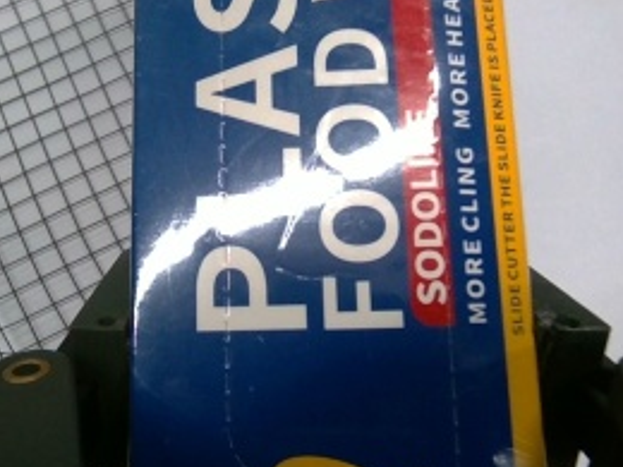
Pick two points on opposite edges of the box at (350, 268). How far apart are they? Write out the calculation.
Actual size ≈ 5.5 cm
Endpoints: (135, 268), (525, 268)
Size in the image = 525 - 135 = 390 px
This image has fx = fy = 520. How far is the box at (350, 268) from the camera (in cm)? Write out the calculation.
Depth = focal length × actual size / size in the image = 520 × 5.5 / 390 = 7.3 cm
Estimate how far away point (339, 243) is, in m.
0.07
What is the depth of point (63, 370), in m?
0.07
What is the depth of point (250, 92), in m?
0.08
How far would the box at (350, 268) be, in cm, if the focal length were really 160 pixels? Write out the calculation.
Depth = focal length × actual size / size in the image = 160 × 5.5 / 390 = 2.3 cm
